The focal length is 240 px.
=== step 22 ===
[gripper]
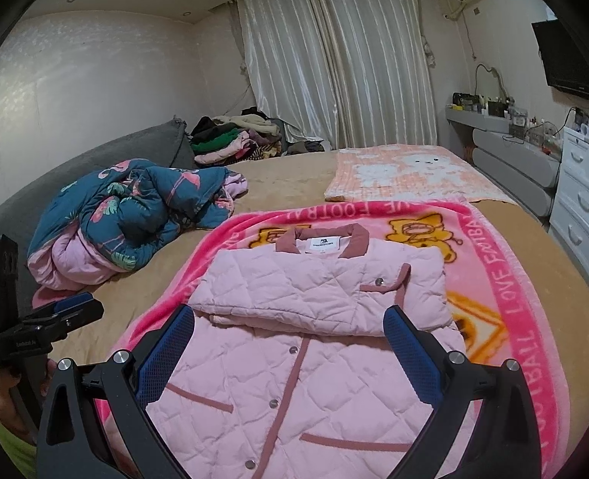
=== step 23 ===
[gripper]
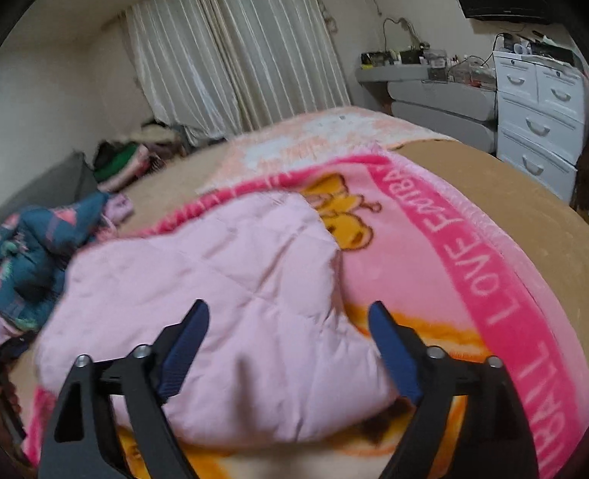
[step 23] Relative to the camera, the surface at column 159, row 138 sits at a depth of 179.7 cm.
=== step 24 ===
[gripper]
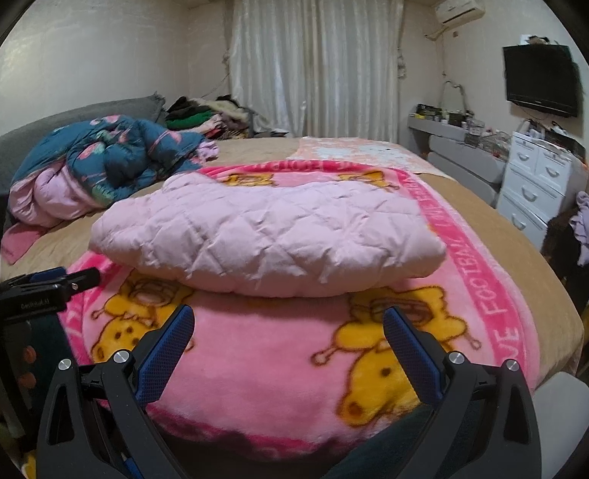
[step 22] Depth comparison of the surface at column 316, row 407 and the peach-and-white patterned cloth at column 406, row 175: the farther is the peach-and-white patterned cloth at column 406, row 175.
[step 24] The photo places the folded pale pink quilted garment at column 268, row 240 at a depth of 30.2 cm.
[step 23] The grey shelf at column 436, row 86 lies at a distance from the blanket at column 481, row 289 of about 157.7 cm.
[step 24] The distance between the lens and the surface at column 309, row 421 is 19.0 cm.
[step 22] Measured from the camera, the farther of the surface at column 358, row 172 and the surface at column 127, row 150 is the surface at column 127, row 150.
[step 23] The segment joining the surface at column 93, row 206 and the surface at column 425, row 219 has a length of 109.6 cm.
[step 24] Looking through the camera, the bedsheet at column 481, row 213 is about 56.7 cm away.
